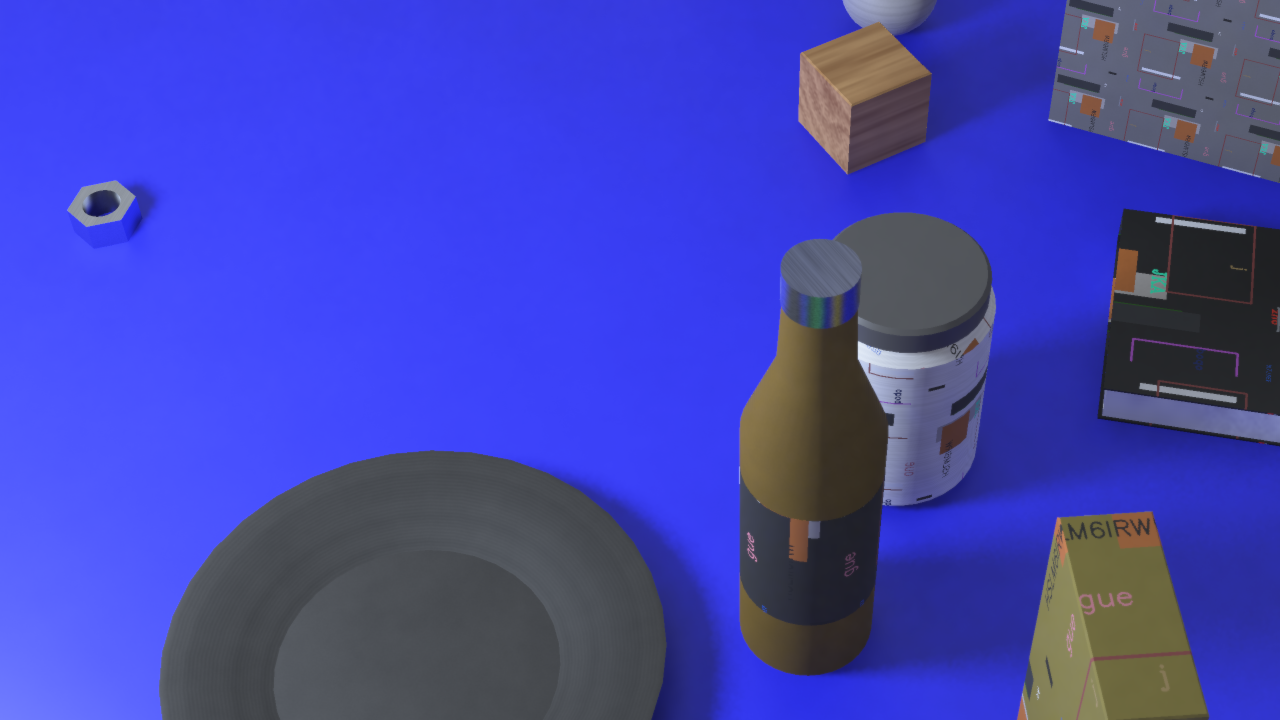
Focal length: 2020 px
**Question:** Less than 72 cm between the lens and the cube at (863, 97)? Write 1 for yes and 0 for no.
**Answer:** 0

**Question:** I need to know which is nearer the camera, the jar at (924, 345) or the nut at (99, 205).
**Answer:** The jar

**Question:** depth of the bottle at (812, 475)
(Unit: cm)
**Answer:** 79.3 cm

**Question:** what is distance between the jar at (924, 345) and the cube at (863, 97)
(Unit: cm)
**Answer:** 24.2 cm

**Question:** Estimate the camera's range to the spot at (477, 502). (Unit: cm)
**Answer:** 95.4 cm

**Question:** In the actual world, the spot at (904, 273) is how far from the nut at (99, 205) in cm?
**Answer:** 46.8 cm

**Question:** Along the viewing direction, how far away is the spot at (926, 585) in cm?
**Answer:** 92.9 cm

